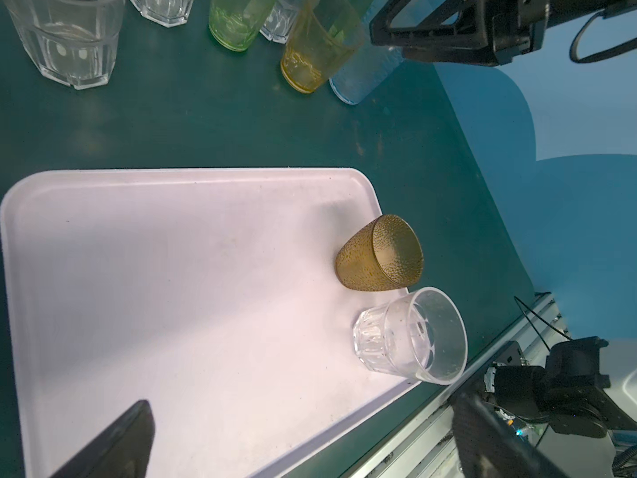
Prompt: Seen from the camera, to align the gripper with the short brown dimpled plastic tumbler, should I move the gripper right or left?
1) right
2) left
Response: 1) right

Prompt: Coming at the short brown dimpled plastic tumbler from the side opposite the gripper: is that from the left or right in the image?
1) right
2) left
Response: 1) right

